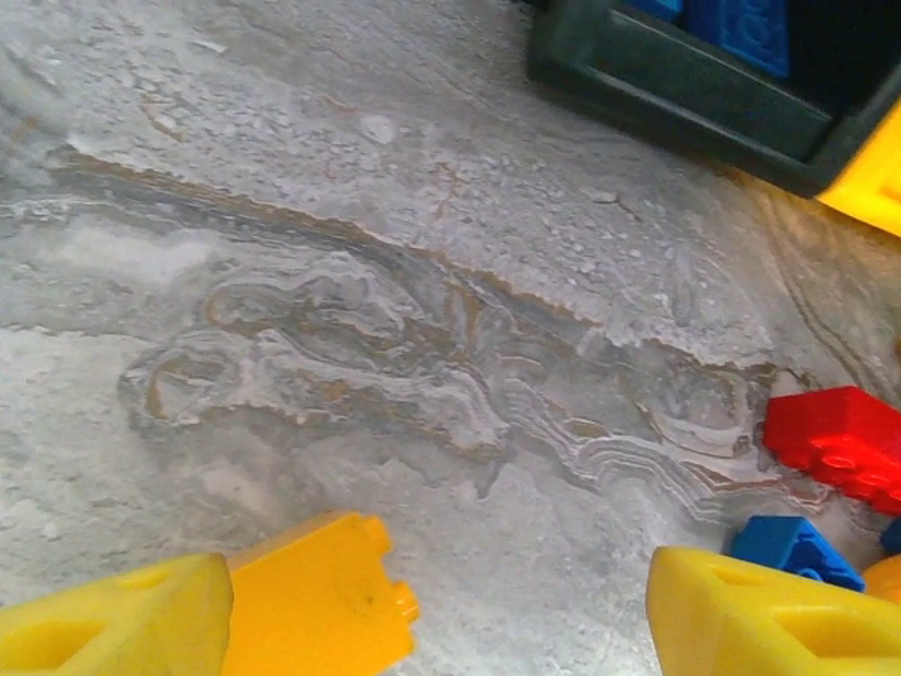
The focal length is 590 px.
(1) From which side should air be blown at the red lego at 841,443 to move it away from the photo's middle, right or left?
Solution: left
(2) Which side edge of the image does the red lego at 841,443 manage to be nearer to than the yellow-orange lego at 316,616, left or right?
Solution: right
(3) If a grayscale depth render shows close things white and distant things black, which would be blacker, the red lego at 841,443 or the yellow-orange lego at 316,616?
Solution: the red lego
